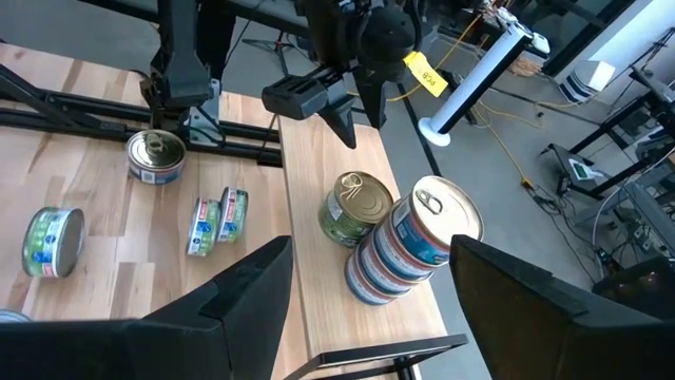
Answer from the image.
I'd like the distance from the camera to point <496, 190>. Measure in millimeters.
Close to 2646 mm.
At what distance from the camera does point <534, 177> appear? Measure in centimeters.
The camera is 301.9 cm from point <534, 177>.
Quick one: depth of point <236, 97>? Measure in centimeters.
Somewhere near 75.9 cm.
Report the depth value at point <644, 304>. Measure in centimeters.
Looks like 212.9 cm.
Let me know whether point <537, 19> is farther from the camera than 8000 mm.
no
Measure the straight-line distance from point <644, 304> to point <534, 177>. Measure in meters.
approx 1.234 m
